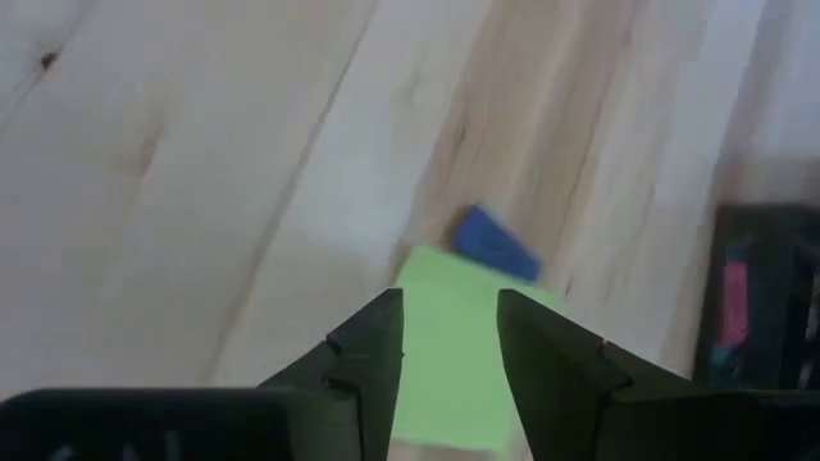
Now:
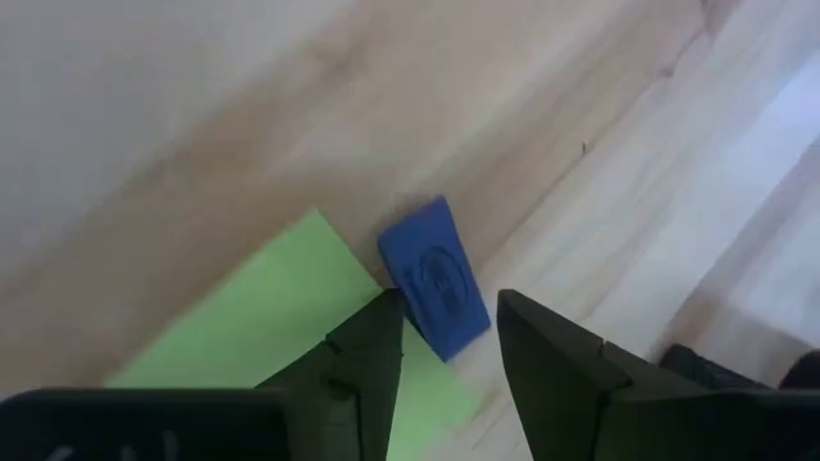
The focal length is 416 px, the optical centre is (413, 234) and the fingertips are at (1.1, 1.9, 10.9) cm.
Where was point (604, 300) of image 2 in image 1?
[647, 212]
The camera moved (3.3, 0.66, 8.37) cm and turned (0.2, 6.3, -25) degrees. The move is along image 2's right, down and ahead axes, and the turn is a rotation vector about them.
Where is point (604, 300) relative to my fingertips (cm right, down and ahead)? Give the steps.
In image 1: (647, 212)
Lens distortion: too large to triangulate
Depth by eye ≈ 15.5 cm
Right of the camera = (x - centre x) × depth / focal length = (604 - 413) × 15.5 / 416 = 7.1 cm
Down from the camera = (y - centre y) × depth / focal length = (300 - 234) × 15.5 / 416 = 2.5 cm
From the fingertips = (right, down, depth) - fingertips = (7.1, 2.5, 15.5) - (1.1, 1.9, 10.9) = (6.0, 0.6, 4.6) cm
Would closing now pinch that exact spot? no
